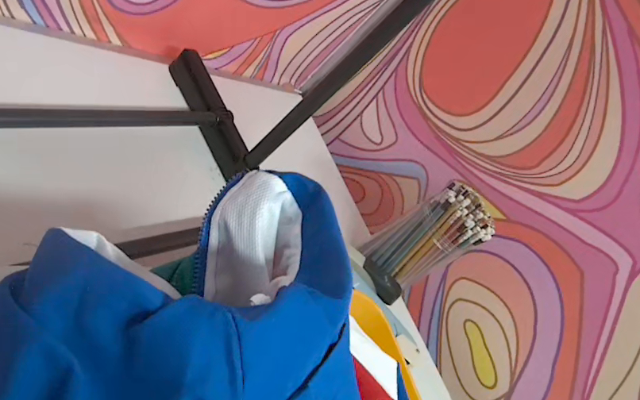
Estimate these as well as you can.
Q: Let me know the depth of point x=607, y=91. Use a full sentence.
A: Point x=607, y=91 lies at roughly 79.6 cm from the camera.
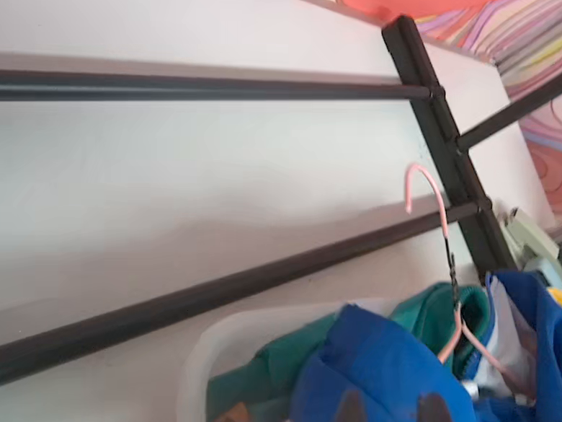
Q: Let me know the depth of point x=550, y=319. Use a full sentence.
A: Point x=550, y=319 lies at roughly 36.4 cm from the camera.
